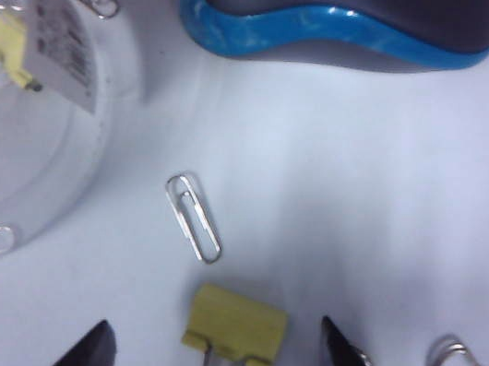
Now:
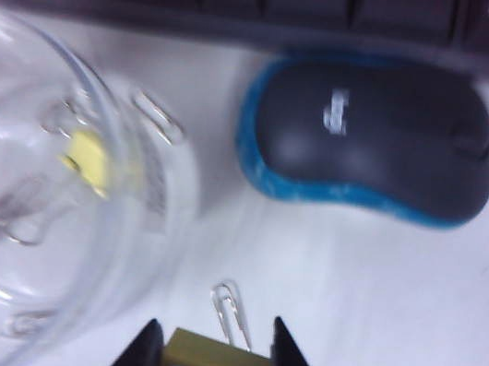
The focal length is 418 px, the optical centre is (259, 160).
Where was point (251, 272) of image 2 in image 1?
[214, 160]
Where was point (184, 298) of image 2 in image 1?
[135, 199]
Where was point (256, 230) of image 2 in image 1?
[217, 110]
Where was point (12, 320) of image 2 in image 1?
out of view
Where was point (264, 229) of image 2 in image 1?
[226, 107]
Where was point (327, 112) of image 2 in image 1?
out of view
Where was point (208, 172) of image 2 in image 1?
[149, 47]
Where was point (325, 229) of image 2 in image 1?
[302, 98]
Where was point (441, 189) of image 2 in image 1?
[443, 0]
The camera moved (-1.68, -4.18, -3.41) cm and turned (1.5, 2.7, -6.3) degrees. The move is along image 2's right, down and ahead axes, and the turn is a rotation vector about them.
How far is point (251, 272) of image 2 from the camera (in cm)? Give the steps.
In image 1: (214, 160)
Lens distortion: small
Corrected for the turn = (214, 160) rotated by (-1.5, -2.7, 6.3) degrees = (194, 165)
Parallax in y = 165 − 272 = -107 px
Pixels from centre = 165 − 160 = 5 px
Depth = (focal length × move down − pixels from centre × move ahead) ÷ parallax = (418 × (-4.18) − 5 × (-3.41)) ÷ (-107) = (-1747.24 − (-17.05)) ÷ (-107) = -1730.19 ÷ (-107) = 16.2 cm
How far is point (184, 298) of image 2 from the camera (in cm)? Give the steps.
In image 1: (135, 199)
Lens distortion: small
Corrected for the turn = (135, 199) rotated by (-1.5, -2.7, 6.3) degrees = (109, 196)
Parallax in y = 196 − 298 = -102 px
Pixels from centre = 196 − 160 = 36 px
Depth = (focal length × move down − pixels from centre × move ahead) ÷ parallax = (418 × (-4.18) − 36 × (-3.41)) ÷ (-102) = (-1747.24 − (-122.76)) ÷ (-102) = -1624.48 ÷ (-102) = 15.9 cm
